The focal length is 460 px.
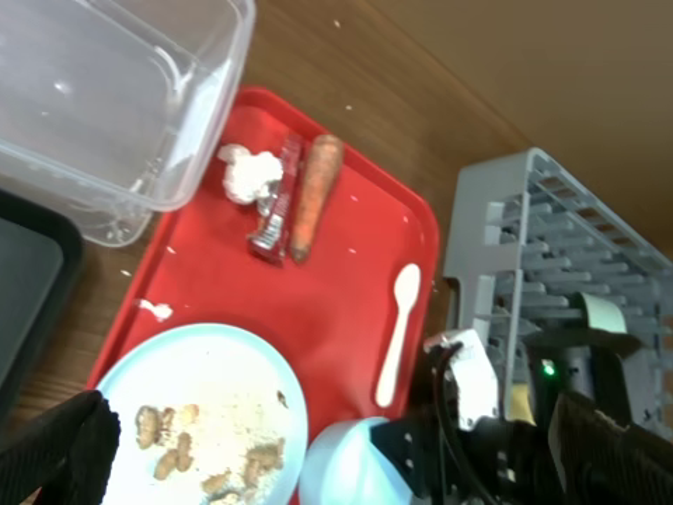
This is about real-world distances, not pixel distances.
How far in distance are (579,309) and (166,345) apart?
1.590ft

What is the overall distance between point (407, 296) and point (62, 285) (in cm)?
33.4

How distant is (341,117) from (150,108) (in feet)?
0.674

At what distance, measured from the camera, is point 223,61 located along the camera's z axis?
333 millimetres

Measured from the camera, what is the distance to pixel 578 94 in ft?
2.047

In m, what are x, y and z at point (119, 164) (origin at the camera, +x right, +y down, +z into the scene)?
(-0.172, -0.070, 0.359)

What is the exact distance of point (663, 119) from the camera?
2.068 feet

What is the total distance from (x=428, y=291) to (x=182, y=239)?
282 millimetres

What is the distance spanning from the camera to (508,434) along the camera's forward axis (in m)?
0.326

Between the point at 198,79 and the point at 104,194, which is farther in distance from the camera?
the point at 198,79

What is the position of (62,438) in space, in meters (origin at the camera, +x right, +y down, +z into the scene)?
(-0.048, 0.032, 0.078)

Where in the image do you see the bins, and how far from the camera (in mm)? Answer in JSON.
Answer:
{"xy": [39, 91], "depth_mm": 334}

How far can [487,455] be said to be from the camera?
32.7cm

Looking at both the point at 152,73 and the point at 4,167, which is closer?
the point at 4,167

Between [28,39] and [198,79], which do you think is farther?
[198,79]

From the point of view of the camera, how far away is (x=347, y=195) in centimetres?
49.0

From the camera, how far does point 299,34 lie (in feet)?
1.600

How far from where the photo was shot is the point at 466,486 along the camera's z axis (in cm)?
32.7
